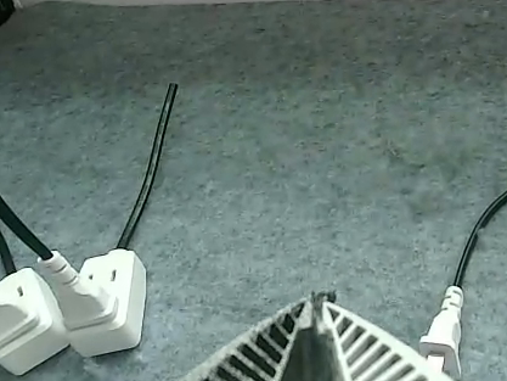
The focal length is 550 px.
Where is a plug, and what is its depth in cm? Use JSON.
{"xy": [102, 298], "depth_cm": 24.3}
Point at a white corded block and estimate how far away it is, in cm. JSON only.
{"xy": [439, 345], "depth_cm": 21.3}
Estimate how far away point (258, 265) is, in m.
0.28
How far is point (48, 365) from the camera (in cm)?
26.1
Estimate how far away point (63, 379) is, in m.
0.26
